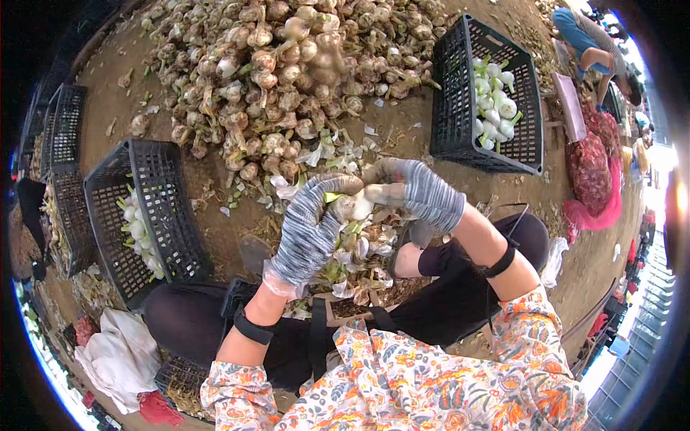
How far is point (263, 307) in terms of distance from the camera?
0.777ft

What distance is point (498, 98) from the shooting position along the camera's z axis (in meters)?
0.49

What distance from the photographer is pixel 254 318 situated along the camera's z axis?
0.24m

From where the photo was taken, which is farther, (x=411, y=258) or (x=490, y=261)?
(x=411, y=258)

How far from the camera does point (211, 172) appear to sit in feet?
1.89

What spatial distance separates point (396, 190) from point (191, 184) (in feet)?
2.04

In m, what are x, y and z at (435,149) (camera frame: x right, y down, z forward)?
(0.276, -0.211, 0.608)

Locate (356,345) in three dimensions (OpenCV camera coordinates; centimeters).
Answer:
(1.7, 17.9, 27.7)

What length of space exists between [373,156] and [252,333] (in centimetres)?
53.1

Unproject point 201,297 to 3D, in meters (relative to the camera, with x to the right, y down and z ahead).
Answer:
(-0.238, 0.131, 0.295)

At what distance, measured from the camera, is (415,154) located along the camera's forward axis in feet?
2.03

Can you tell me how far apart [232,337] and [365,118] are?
1.994ft

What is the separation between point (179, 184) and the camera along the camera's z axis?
53.6 cm

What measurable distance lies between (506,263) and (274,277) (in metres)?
0.30

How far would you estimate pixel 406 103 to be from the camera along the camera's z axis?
590 millimetres

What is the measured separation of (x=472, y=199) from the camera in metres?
0.66

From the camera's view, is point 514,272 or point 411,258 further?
point 411,258

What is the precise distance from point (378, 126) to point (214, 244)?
614mm

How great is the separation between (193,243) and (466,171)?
898mm

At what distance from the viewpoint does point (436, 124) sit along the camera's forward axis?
586 millimetres
